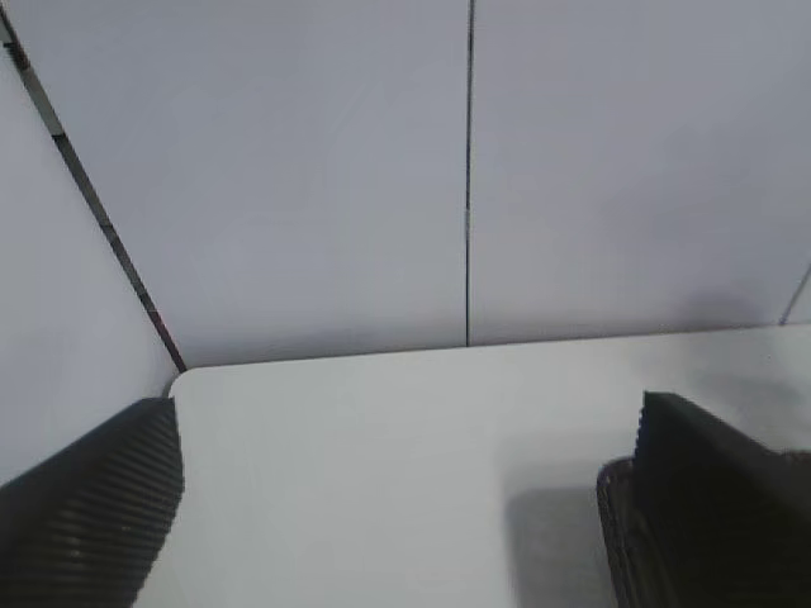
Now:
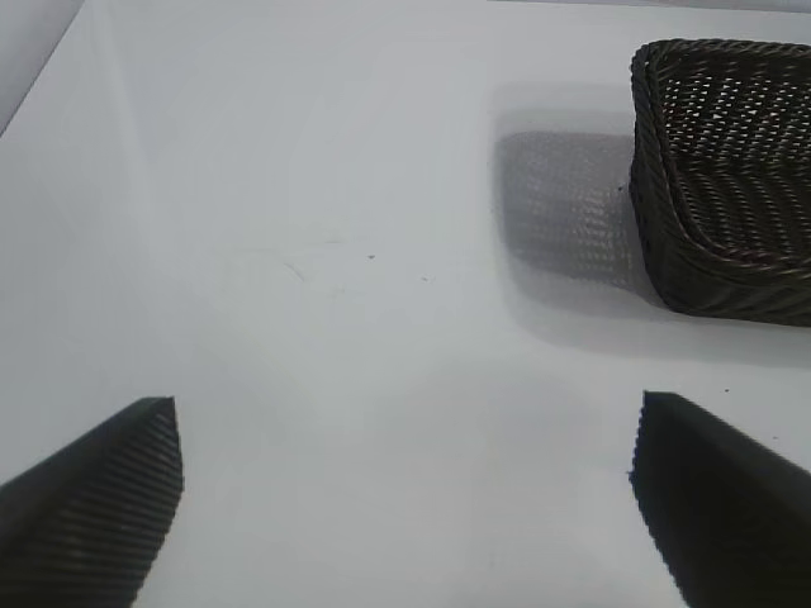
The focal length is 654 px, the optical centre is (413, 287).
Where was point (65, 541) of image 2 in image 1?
on the gripper
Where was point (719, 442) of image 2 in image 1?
on the gripper
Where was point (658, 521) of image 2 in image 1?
on the gripper
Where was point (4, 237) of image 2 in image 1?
hidden
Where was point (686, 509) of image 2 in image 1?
on the gripper
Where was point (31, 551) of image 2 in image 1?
on the gripper
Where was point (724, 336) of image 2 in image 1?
hidden
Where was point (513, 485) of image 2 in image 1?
out of view
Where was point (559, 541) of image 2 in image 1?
out of view
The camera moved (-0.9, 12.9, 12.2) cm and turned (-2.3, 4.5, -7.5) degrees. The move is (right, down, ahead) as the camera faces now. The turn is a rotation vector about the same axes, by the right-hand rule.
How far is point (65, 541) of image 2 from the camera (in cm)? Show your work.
In image 1: it moves with the camera, so can't triangulate
Depth ≈ 8.5 cm
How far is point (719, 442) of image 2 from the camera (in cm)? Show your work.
In image 1: it moves with the camera, so can't triangulate
Depth ≈ 9.9 cm
